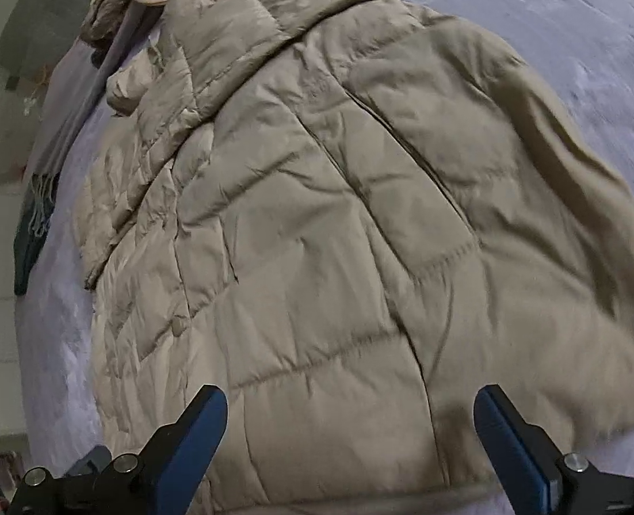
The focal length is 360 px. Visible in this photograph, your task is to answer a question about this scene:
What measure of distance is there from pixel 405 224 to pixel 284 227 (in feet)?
0.258

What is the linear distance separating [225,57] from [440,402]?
1.053ft

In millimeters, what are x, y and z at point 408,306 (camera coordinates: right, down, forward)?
(43, 23, 162)

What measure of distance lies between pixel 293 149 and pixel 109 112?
592 millimetres

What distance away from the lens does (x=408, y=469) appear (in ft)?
0.445

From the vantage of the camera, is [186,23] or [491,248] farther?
[186,23]

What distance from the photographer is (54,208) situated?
73.7cm

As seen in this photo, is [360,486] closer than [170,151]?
Yes

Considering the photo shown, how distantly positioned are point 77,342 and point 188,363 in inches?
16.02

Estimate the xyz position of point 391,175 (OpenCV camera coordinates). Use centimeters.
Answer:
(3.9, -4.4, 18.2)

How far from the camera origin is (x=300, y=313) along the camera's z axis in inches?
7.71

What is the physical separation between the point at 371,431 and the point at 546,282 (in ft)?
0.345

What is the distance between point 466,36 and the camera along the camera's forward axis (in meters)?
0.172

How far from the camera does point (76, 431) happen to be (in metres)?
0.487

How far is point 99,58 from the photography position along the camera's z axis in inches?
23.22

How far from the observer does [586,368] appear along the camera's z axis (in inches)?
4.16

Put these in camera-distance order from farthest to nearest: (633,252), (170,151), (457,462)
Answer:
(170,151) > (457,462) > (633,252)

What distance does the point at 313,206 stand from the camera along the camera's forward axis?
208 mm

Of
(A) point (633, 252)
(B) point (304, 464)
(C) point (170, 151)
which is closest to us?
(A) point (633, 252)

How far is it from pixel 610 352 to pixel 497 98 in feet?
0.446

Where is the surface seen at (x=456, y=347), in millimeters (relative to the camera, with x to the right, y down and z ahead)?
(60, 39, 142)

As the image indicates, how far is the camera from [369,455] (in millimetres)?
147
